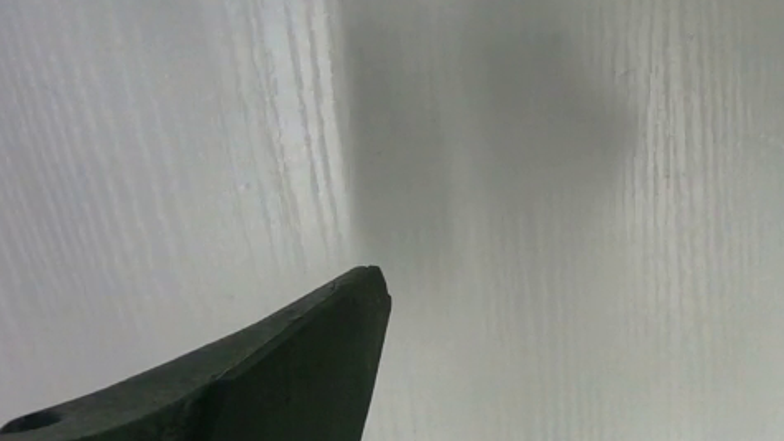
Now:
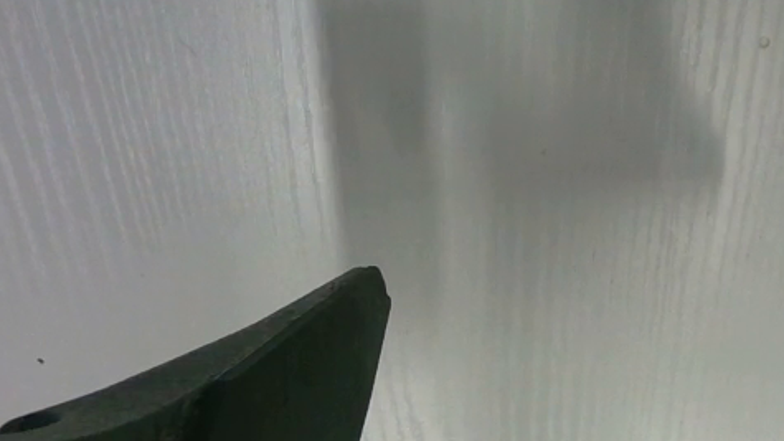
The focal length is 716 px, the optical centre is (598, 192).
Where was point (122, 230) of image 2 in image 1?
[8, 258]
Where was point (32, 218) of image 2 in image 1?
out of view
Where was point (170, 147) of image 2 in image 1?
[44, 179]
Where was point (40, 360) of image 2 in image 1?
out of view
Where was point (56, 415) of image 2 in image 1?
on the gripper
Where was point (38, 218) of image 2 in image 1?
out of view
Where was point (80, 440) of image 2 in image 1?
on the gripper
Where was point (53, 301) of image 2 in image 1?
out of view
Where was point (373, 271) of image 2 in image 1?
on the gripper
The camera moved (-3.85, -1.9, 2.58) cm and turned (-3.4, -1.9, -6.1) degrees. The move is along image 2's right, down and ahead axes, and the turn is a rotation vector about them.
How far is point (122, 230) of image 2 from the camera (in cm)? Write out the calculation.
In image 1: (8, 258)
Lens distortion: too large to triangulate
Depth ≈ 16.5 cm
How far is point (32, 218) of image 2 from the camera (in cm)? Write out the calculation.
In image 1: out of view, so can't triangulate
Depth ≈ 16.1 cm
